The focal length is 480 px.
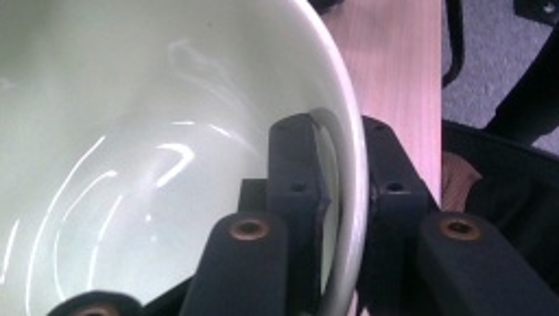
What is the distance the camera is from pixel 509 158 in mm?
402

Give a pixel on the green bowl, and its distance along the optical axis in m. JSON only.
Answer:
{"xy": [90, 166], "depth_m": 0.167}

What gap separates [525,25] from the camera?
1.25 metres

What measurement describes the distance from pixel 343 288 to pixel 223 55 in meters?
0.09

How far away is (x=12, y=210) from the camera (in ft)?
0.49

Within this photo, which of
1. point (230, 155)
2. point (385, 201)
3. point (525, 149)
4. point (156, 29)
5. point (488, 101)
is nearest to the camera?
point (385, 201)

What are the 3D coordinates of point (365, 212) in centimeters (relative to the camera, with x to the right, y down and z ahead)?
(1.4, 0.9, 7.8)

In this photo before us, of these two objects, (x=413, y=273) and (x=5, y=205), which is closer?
(x=413, y=273)

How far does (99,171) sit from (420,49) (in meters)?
0.18

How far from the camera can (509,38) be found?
3.999 ft

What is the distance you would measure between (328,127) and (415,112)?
16.6 cm

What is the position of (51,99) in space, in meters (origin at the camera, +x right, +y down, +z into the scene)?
(-0.072, -0.019, 0.149)

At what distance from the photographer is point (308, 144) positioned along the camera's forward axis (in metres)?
0.09

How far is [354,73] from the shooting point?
0.25 metres

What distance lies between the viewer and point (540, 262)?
12.30 inches

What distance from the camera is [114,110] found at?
0.16 meters

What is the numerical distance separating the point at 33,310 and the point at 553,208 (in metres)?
0.32

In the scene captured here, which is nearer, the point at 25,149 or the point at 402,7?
the point at 25,149
